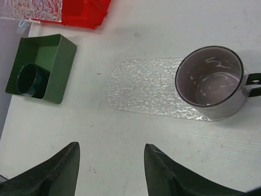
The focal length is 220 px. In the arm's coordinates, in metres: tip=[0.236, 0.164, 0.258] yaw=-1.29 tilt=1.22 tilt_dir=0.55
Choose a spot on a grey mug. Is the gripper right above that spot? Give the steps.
Grey mug: pixel (210, 80)
Going straight down, the gripper lands at: (206, 165)
Offset right in the picture ≈ 0.024 m
Offset up in the picture ≈ 0.139 m
Picture right, in the arm's axes = (cos(yaw), sin(yaw)) = (cos(-1.29), sin(-1.29)) = (0.277, -0.961)
Picture up, in the arm's axes = (-sin(yaw), cos(yaw)) = (0.961, 0.277)
Move = offset right × picture right + offset up × picture up = 0.024 × (0.277, -0.961) + 0.139 × (0.961, 0.277) = (0.140, 0.015) m
Target = tip + move = (0.236, 0.164) + (0.140, 0.015) = (0.376, 0.179) m
Distance to move = √(0.140² + 0.015²) = 0.141 m
Lined up (within 0.02 m)? 0.141 ≥ 0.02, so no
